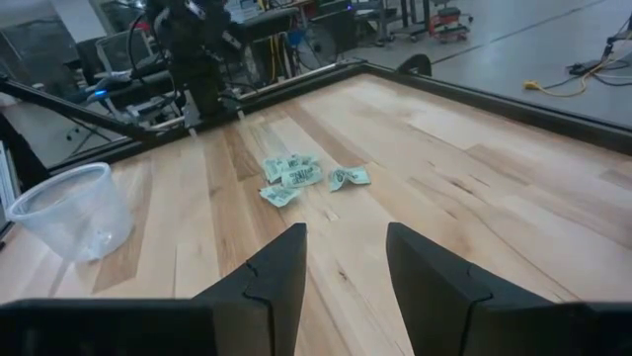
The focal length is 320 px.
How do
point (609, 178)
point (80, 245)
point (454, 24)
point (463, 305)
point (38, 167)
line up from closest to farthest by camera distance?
point (463, 305) → point (609, 178) → point (80, 245) → point (38, 167) → point (454, 24)

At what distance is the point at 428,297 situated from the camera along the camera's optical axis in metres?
0.07

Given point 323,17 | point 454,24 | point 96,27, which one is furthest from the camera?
point 323,17

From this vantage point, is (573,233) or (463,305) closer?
(463,305)

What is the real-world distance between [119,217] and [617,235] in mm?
499

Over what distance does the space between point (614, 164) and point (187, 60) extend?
0.65 meters

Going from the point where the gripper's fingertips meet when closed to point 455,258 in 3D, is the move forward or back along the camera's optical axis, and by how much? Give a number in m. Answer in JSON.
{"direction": "back", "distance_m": 0.032}

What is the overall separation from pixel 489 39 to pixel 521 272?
4.20m

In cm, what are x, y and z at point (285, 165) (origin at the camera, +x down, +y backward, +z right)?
(-1.9, -44.4, -4.3)

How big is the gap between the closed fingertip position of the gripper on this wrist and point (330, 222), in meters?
0.23

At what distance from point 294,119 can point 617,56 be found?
325.1 cm

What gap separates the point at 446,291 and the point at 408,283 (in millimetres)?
21

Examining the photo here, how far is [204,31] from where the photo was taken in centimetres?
49.9

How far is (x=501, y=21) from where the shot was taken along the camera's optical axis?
3.98 meters

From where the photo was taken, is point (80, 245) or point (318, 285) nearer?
point (318, 285)

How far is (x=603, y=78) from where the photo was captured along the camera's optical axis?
2317mm

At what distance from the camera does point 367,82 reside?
71.0 cm

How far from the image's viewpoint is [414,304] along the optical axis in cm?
8.4

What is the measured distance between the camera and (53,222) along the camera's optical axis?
1.083 feet

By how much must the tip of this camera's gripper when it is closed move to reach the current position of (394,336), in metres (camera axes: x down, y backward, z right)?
(0.093, -0.117, 0.045)

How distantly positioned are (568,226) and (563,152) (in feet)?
0.40

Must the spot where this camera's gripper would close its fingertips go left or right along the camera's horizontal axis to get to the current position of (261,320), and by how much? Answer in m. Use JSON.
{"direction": "left", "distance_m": 0.020}

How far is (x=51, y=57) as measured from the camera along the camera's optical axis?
340.5 centimetres

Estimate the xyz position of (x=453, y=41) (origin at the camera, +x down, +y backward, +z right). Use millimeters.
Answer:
(-1709, -3924, 1690)

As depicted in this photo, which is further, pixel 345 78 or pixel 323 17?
pixel 323 17

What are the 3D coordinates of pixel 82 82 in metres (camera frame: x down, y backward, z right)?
(-1.082, -3.535, -2.617)

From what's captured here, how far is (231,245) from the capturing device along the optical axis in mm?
344
